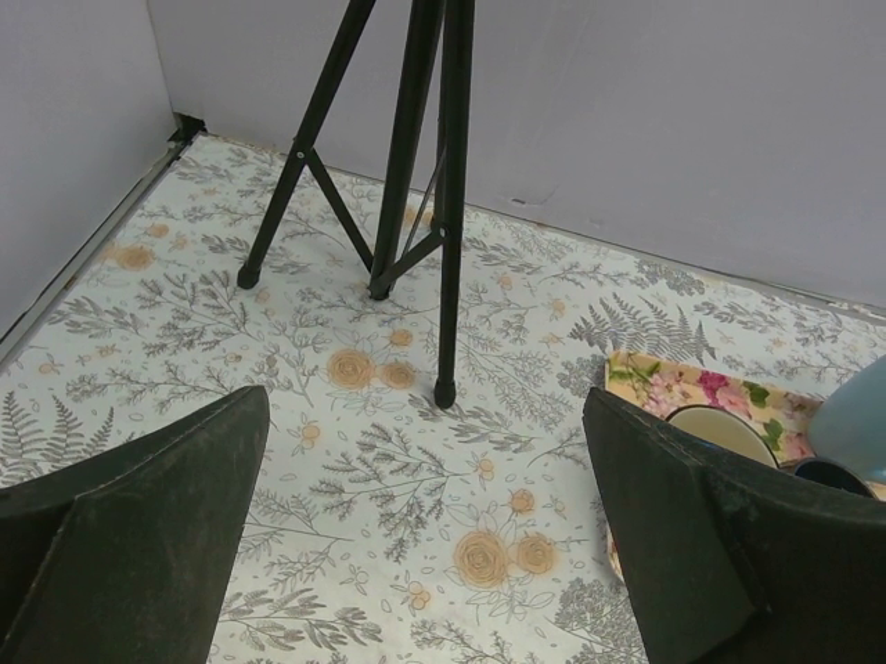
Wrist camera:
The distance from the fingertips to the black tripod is 254 millimetres.
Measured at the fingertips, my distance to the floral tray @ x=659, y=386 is 412 millimetres.
